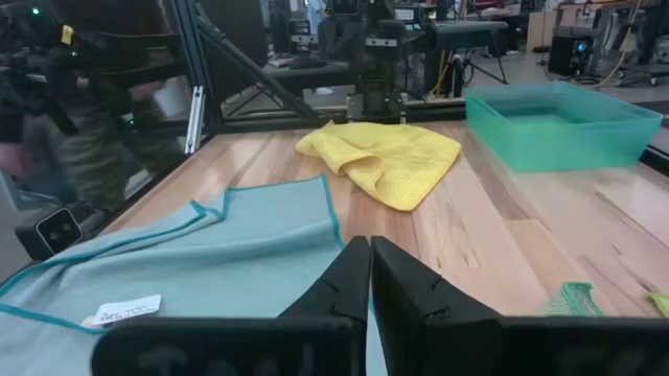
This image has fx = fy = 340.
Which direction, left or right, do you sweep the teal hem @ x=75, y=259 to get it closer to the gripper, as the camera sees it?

Right

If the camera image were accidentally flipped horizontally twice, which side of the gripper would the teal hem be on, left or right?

Left

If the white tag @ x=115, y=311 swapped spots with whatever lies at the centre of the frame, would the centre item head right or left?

Left

